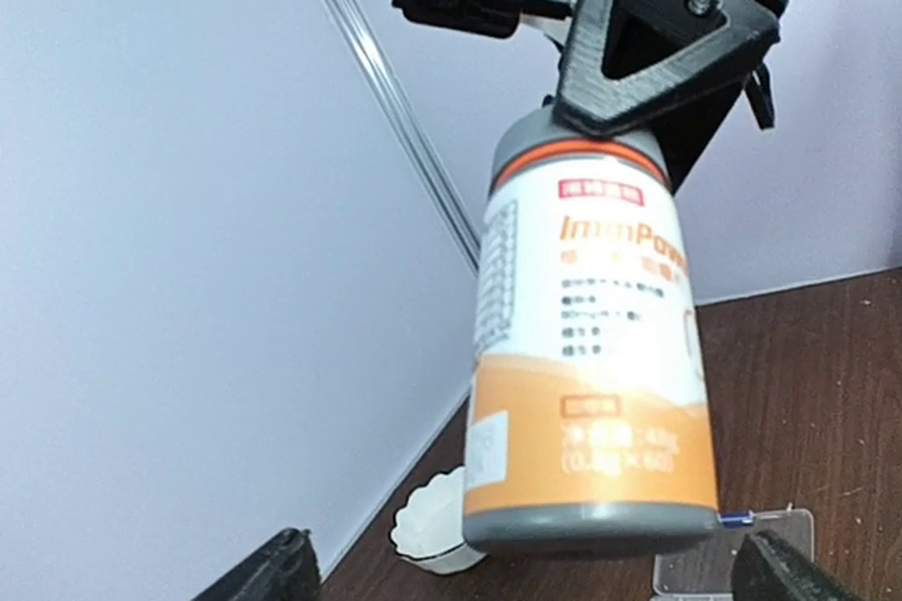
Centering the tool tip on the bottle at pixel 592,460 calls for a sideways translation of 1.1 cm right.
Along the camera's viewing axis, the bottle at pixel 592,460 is 8.8 cm out.
